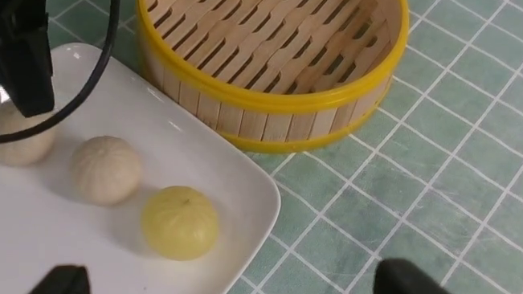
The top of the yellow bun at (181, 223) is 4.6 centimeters above the tabletop.
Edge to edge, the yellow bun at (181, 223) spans 5.3 centimeters.
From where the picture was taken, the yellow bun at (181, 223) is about 49.1 centimeters away.
